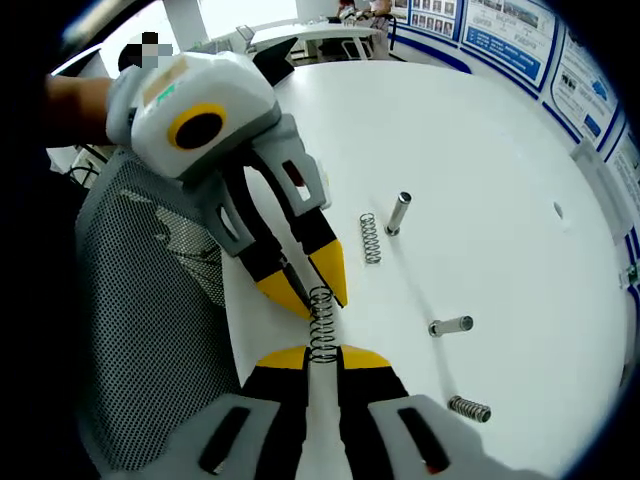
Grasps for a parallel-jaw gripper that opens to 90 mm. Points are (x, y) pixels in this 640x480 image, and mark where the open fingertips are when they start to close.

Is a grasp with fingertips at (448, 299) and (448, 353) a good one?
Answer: Yes

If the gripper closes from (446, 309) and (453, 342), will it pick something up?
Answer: Yes

